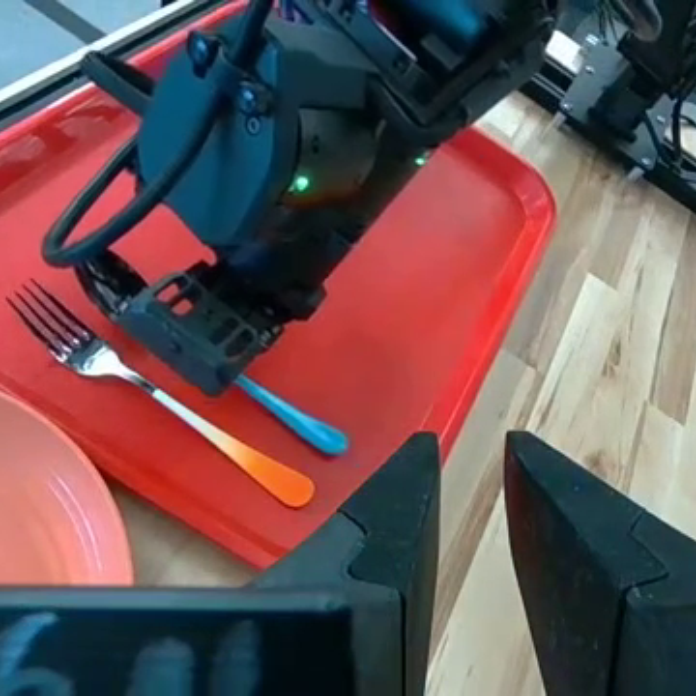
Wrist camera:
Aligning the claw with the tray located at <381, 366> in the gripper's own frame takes 4.0 centimeters left and 10.7 centimeters down.
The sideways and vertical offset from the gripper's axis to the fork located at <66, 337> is 22.1 centimeters left and 6.1 centimeters down.
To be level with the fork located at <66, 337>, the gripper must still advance 25.2 centimeters.
